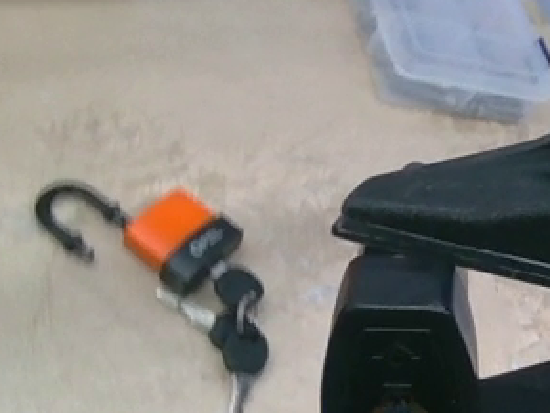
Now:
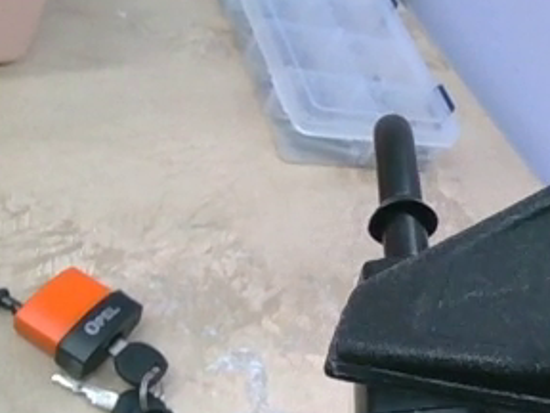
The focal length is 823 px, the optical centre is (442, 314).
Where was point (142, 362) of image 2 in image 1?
[239, 286]
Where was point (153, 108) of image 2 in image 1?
[260, 40]
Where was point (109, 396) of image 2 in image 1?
[207, 316]
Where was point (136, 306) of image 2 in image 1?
[236, 232]
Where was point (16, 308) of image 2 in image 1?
[126, 223]
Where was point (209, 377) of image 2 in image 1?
[299, 307]
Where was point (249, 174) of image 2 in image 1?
[347, 113]
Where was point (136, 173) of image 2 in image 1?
[241, 102]
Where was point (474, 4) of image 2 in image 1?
out of view
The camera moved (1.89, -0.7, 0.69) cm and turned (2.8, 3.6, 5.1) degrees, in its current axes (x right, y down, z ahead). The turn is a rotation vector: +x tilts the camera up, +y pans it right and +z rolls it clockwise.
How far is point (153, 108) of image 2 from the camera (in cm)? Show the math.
Match in image 1: (260, 40)
Lens distortion: small
With the camera's turn undone = (260, 40) rotated by (-2.8, -3.6, -5.1) degrees = (186, 99)
Shift in x = 186 − 153 = 33 px
Pixels from centre = 186 − 442 = -256 px
Depth = (focal length × move right − pixels from centre × move ahead) ÷ shift = (823 × 1.89 − (-256) × 0.69) ÷ 33 = (1555.47 − (-176.64)) ÷ 33 = 1732.11 ÷ 33 = 52.5 cm
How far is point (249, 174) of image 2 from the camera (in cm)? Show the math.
Match in image 1: (347, 113)
Lens distortion: small
With the camera's turn undone = (347, 113) rotated by (-2.8, -3.6, -5.1) degrees = (280, 165)
Shift in x = 280 − 249 = 31 px
Pixels from centre = 280 − 442 = -162 px
Depth = (focal length × move right − pixels from centre × move ahead) ÷ shift = (823 × 1.89 − (-162) × 0.69) ÷ 31 = (1555.47 − (-111.78)) ÷ 31 = 1667.25 ÷ 31 = 53.8 cm
